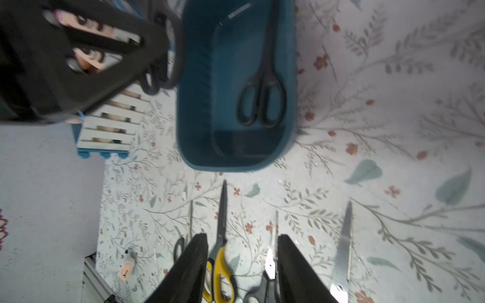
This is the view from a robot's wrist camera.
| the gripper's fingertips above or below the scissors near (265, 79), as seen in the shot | Below. |
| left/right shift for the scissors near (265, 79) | Right: 0.033 meters. |
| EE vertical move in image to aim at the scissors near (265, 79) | Up. |
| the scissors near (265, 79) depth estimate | 0.235 meters. |
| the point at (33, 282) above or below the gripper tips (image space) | Below. |
